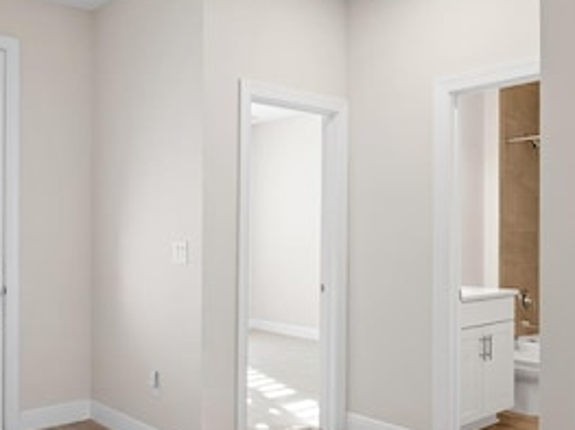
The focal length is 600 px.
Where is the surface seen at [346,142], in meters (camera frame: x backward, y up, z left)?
(-4.07, 0.44, -0.32)

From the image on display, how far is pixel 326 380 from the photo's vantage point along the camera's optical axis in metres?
4.02

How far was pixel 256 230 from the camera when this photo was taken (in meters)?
8.65

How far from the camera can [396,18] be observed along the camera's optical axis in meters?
3.91

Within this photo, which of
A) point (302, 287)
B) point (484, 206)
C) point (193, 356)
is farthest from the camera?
point (302, 287)

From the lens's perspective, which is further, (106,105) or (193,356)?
(106,105)

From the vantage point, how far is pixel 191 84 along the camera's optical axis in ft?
10.8

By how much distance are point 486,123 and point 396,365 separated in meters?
2.60

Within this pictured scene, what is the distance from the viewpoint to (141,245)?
3.59m

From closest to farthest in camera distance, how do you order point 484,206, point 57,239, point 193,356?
point 193,356
point 57,239
point 484,206

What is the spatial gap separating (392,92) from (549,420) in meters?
2.29

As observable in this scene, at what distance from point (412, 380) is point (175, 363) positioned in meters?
1.38

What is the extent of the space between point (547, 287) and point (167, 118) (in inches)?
83.3

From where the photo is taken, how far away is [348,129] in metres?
4.09

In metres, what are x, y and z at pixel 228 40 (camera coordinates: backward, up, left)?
(-3.37, 0.94, 0.35)

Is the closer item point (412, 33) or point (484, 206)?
point (412, 33)

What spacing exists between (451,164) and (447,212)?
10.5 inches

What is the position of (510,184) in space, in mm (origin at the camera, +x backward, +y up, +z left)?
(-5543, 222, -1724)

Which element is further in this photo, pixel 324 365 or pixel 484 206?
pixel 484 206

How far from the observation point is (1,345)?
3453mm

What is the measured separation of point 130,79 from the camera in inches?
147

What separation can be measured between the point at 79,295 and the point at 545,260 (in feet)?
9.32

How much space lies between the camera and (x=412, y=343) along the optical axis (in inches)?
147
